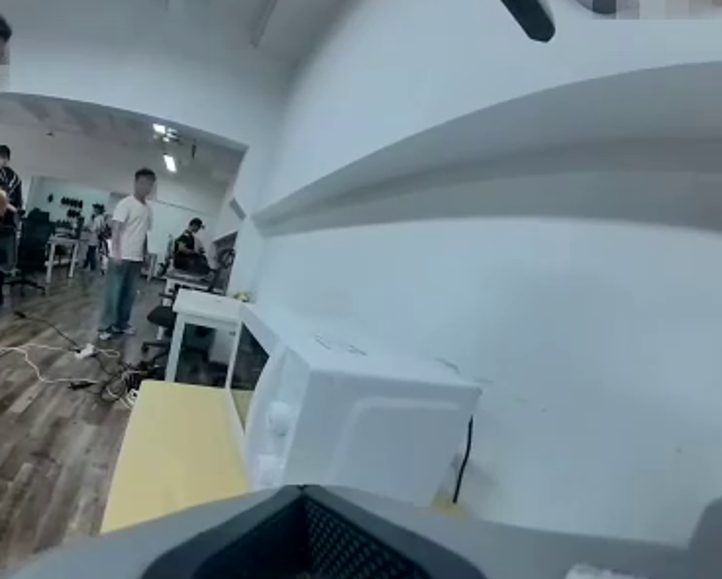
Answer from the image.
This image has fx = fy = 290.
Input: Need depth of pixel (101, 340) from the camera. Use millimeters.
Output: I'd say 2158 millimeters.
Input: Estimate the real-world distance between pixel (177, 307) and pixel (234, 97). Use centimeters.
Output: Just about 208.3 centimeters.
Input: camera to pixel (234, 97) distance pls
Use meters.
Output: Its depth is about 2.344 meters.
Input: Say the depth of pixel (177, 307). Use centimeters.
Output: 138.2 centimeters.
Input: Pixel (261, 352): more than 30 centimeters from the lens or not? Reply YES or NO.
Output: YES
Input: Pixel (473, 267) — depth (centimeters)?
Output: Approximately 69.2 centimeters.
